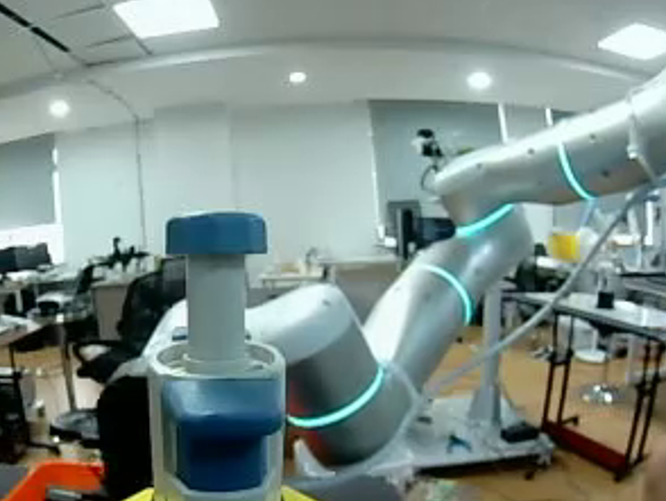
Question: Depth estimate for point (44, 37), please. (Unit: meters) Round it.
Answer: 2.68 meters

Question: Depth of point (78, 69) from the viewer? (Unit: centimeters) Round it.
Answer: 340 centimeters

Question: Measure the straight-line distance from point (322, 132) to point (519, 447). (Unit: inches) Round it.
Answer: 160 inches

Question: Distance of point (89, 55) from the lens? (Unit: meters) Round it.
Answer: 3.24 meters

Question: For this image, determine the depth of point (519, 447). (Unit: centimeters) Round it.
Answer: 208 centimeters

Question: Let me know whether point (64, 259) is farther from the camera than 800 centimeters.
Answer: No

